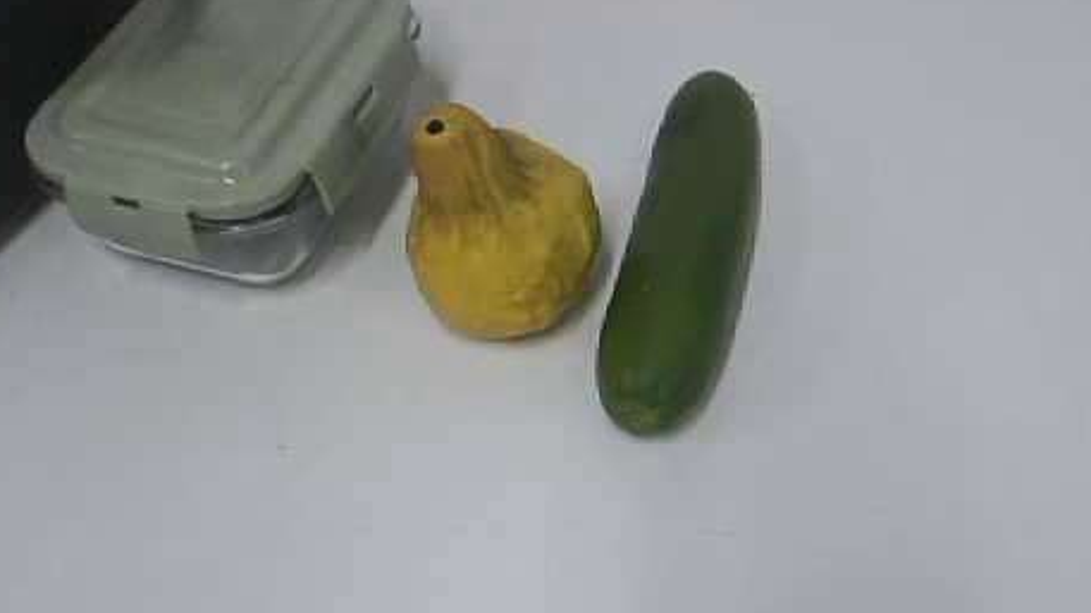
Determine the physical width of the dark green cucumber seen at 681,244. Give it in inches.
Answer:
1.8 in
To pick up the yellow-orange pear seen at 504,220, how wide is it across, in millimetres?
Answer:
65 mm
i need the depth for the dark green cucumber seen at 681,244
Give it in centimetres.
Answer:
40.2 cm
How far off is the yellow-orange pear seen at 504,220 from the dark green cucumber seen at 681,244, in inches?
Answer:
2.4 in
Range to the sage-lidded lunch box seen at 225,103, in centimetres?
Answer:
40.8 cm
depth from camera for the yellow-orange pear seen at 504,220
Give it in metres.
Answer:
0.385 m
